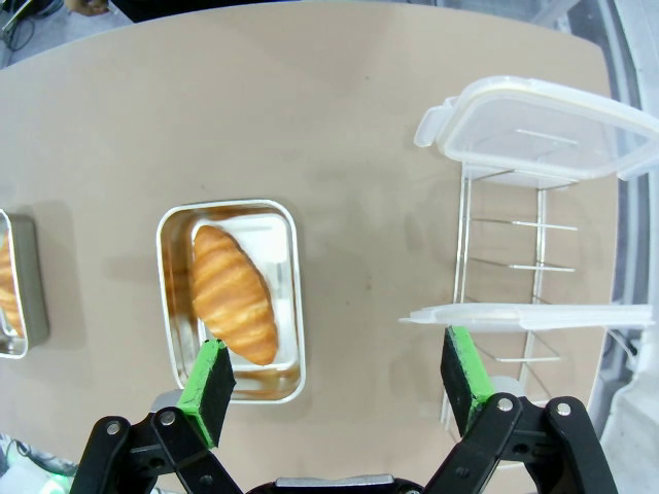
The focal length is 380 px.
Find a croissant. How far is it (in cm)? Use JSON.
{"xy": [232, 303], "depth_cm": 32.7}
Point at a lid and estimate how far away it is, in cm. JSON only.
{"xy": [518, 124], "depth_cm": 24.3}
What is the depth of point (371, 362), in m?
0.376
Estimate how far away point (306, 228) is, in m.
0.363
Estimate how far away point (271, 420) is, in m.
0.387
